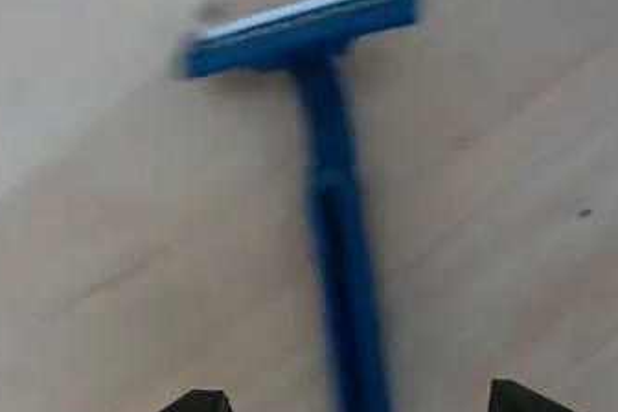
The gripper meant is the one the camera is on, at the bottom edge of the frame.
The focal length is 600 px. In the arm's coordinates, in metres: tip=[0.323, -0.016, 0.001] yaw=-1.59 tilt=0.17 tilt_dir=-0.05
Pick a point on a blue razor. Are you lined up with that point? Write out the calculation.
Blue razor: at (341, 291)
Spot straight below the gripper: (352, 387)
Error right in the picture ~ -0.002 m
Error up in the picture ~ 0.019 m
Picture right, in the arm's axes = (cos(yaw), sin(yaw)) = (cos(-1.59), sin(-1.59)) = (-0.019, -1.000)
Picture up, in the arm's axes = (-sin(yaw), cos(yaw)) = (1.000, -0.019)
Move = error right * picture right + error up * picture up = -0.002 * (-0.019, -1.000) + 0.019 * (1.000, -0.019) = (0.019, 0.002) m
Goal = tip + move = (0.323, -0.016) + (0.019, 0.002) = (0.342, -0.014) m
Length of the move = sqrt(0.019**2 + 0.002**2) = 0.019 m
Lined up (within 0.02 m)? 0.019 < 0.02, so yes
